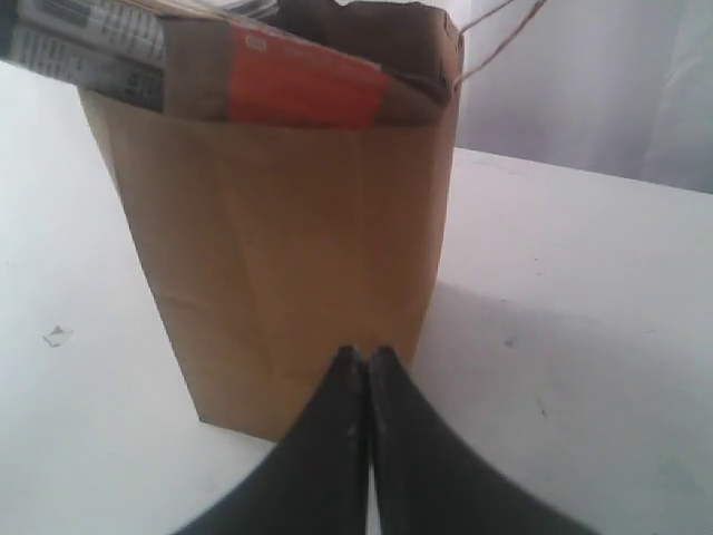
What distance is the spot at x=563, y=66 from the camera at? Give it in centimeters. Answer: approximately 70.3 cm
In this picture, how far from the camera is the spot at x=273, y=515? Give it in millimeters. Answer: approximately 62 mm
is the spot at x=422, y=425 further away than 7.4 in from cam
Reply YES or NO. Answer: NO
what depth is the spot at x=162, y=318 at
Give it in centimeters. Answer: approximately 36.1 cm
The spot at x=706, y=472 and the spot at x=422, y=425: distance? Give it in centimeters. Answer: approximately 40.3 cm
